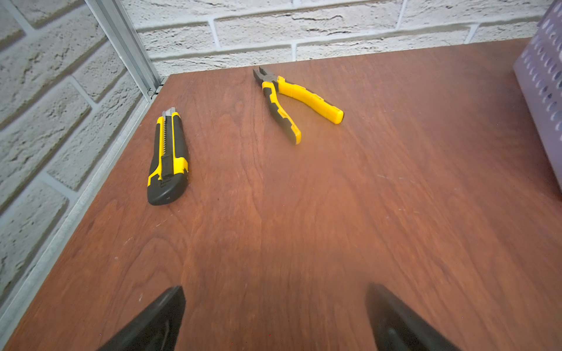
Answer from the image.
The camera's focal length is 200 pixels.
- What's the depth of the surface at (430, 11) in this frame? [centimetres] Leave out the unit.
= 33.7
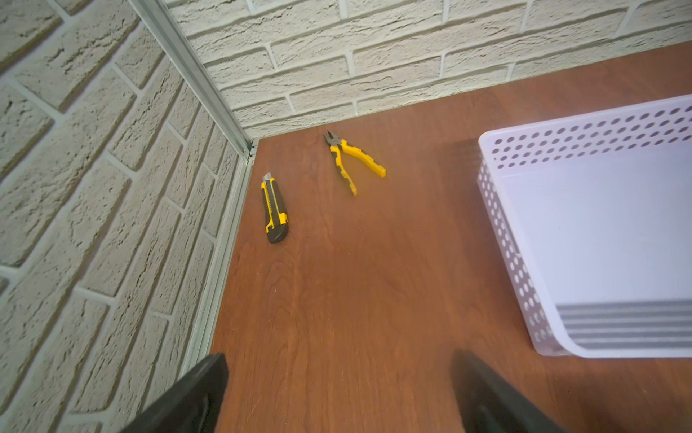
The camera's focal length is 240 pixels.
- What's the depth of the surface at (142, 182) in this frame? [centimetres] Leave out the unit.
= 35.8
